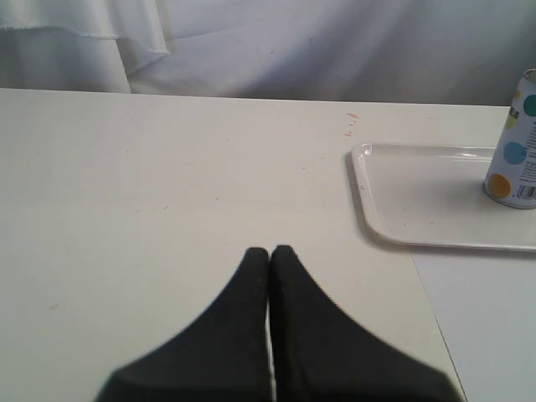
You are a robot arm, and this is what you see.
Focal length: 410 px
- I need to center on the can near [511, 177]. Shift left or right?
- I'm going with right.
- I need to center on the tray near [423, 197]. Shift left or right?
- I'm going with right.
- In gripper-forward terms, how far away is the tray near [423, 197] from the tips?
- 0.334 m or so.
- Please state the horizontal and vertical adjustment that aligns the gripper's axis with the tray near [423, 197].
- It's 0.176 m to the right and 0.109 m down in the gripper's frame.
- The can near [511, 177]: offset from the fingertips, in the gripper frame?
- The TCP reaches the can near [511, 177] after a tool-frame translation of 0.260 m to the right, 0.080 m down and 0.318 m forward.
